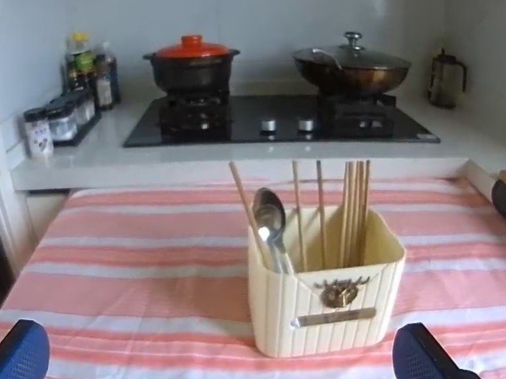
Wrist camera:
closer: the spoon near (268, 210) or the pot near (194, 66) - The spoon.
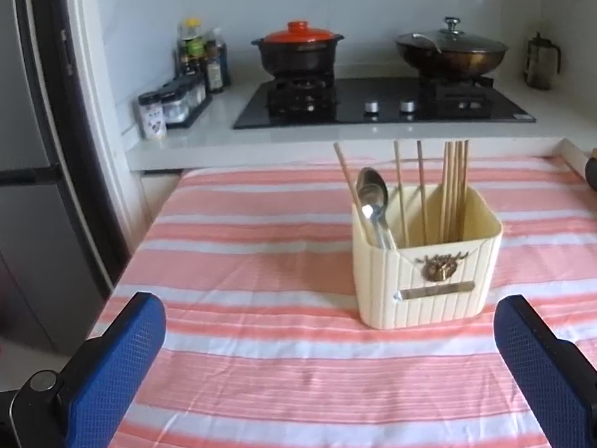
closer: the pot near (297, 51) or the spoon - The spoon.
